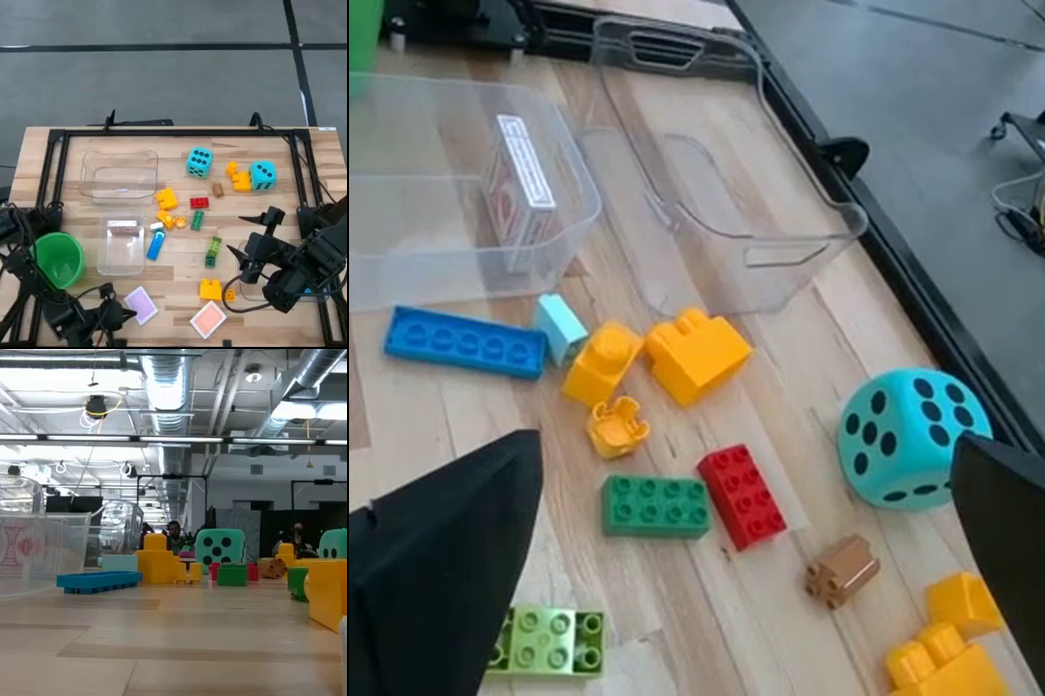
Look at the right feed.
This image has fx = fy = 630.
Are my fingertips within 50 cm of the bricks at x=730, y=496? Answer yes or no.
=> Yes
